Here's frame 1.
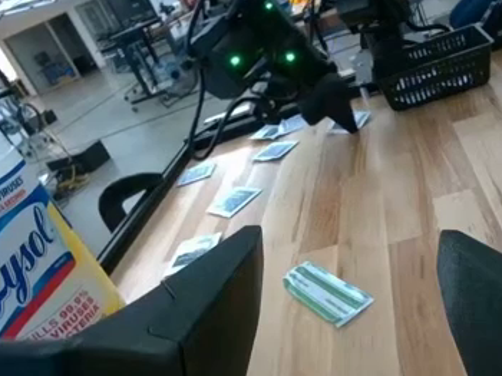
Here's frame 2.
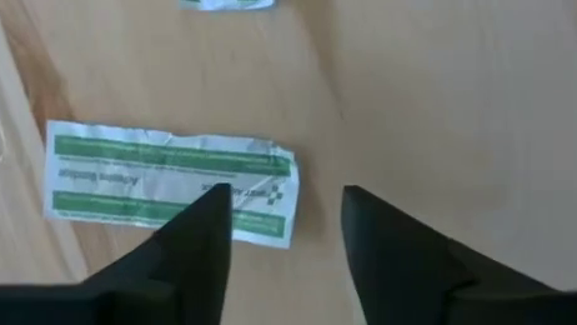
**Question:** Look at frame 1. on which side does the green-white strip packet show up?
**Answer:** right

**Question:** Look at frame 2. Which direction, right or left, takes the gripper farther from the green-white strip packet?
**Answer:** right

